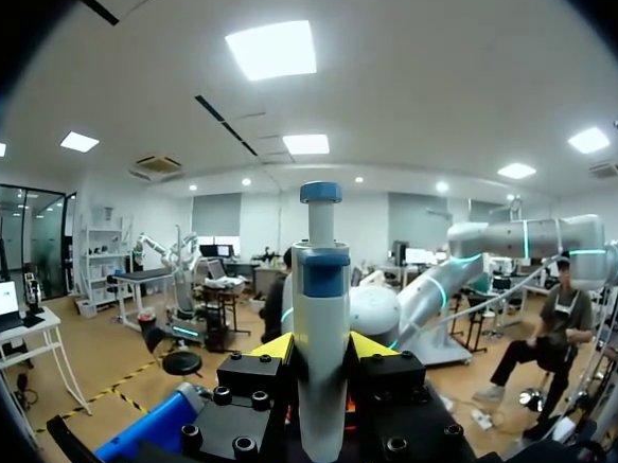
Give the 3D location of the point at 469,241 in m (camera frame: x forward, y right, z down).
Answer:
(0.495, 0.429, 0.017)

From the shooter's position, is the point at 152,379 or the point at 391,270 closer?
the point at 152,379

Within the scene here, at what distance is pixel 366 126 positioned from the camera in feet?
8.130

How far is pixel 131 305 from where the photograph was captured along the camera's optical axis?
3.090 meters

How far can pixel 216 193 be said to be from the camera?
5.662m

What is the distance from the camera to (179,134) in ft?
7.885

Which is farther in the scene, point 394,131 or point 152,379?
point 394,131

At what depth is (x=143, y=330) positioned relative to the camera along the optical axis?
2054 mm

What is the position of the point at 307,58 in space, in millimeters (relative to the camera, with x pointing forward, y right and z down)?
(1328, -26, -1310)

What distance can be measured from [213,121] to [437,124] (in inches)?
102.39

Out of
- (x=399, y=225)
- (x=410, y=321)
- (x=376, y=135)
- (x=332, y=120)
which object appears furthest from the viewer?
(x=399, y=225)

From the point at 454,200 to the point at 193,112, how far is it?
235.26 inches

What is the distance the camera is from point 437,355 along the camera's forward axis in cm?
176.7

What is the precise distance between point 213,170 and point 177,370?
3.615 m

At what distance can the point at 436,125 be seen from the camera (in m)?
2.146

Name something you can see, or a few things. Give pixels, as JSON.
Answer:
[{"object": "pipette", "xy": [321, 335]}]

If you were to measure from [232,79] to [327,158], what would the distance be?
2.279 m

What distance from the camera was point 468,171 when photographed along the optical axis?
3.243m
